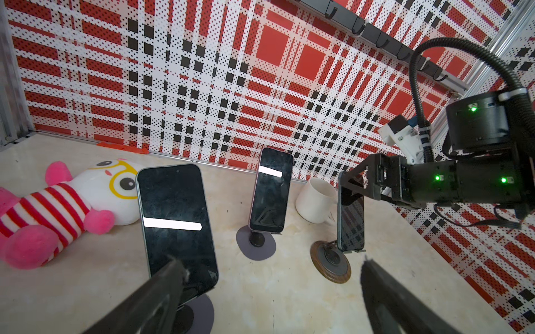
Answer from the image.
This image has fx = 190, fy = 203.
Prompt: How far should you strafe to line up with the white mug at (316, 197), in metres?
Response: Right by 0.118 metres.

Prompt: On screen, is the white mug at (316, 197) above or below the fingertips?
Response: Above.

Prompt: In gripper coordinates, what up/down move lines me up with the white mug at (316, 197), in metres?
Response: Down by 0.191 metres.

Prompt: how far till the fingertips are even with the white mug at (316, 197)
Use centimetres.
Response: Roughly 32.4 centimetres.

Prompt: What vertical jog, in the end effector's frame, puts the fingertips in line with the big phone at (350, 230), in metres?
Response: Down by 0.192 metres.

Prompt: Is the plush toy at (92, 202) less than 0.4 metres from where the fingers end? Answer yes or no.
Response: Yes.

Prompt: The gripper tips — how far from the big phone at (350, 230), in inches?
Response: Roughly 13.2 inches.

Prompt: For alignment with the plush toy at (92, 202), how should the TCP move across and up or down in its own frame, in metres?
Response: Left by 0.259 metres, down by 0.080 metres.

